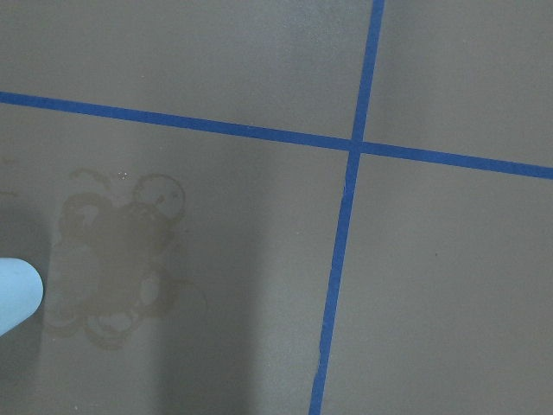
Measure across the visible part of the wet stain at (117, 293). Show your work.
Actual size: about 12.5 cm
Opposite edges: (117, 206), (117, 348)
Size in pixels = 348 - 206 = 142 px
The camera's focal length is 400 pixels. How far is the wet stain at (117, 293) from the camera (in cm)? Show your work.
Distance from the camera = focal length * actual size / size in pixels = 400 * 12.5 / 142 = 35.2 cm
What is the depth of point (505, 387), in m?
0.34
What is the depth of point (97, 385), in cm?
35.1
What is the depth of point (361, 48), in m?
0.34
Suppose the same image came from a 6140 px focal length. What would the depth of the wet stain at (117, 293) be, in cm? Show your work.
Distance from the camera = focal length * actual size / size in pixels = 6140 * 12.5 / 142 = 540.5 cm
